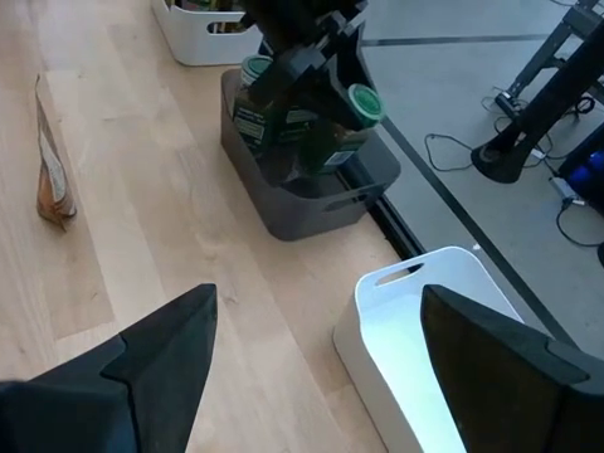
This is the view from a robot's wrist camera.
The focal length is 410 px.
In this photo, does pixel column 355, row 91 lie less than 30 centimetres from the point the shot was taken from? no
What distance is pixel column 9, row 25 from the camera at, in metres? Estimated at 0.512 metres.
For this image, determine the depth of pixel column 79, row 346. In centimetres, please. 31.6 centimetres or so.
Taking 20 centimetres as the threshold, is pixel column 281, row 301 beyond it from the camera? yes
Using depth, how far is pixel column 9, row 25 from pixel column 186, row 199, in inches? My estimate is 14.3 inches.
